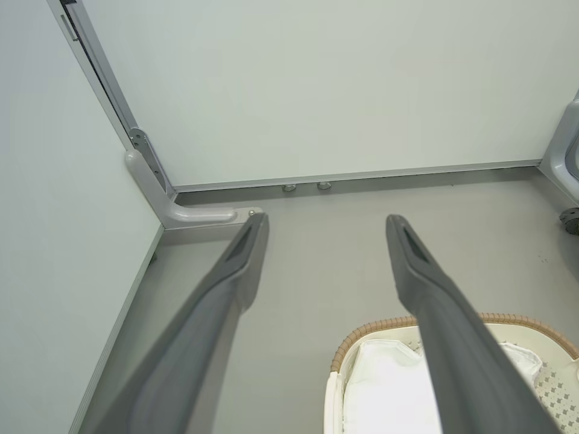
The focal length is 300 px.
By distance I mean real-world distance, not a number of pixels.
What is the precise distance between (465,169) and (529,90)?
21.3 cm

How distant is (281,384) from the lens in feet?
1.55

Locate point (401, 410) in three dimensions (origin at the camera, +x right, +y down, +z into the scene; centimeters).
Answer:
(14.6, 25.2, 37.1)

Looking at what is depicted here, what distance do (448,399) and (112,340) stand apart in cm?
54.3

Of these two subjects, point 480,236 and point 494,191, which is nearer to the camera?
point 480,236

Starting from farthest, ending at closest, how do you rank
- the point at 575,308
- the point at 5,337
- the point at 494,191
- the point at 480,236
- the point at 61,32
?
the point at 494,191
the point at 480,236
the point at 575,308
the point at 61,32
the point at 5,337

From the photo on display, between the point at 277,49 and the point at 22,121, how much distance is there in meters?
0.39

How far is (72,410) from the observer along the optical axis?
1.300 feet

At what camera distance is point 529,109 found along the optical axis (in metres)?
0.58

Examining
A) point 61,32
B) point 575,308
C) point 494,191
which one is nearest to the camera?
point 61,32

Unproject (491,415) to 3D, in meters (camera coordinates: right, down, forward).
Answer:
(0.036, 0.036, 0.048)

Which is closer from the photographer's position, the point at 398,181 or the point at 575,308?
the point at 575,308

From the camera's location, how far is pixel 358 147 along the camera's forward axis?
66.1 cm

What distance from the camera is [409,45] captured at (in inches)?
20.01

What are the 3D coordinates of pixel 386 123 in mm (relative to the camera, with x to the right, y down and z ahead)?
(213, -205, 618)

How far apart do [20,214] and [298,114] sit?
467 millimetres

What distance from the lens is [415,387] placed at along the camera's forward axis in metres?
0.39

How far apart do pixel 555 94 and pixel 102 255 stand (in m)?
0.92

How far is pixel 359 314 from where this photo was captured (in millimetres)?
536

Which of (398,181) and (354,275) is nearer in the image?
(354,275)

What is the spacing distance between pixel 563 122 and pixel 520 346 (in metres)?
0.56

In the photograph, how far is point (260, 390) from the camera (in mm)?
474

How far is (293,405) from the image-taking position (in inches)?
17.75
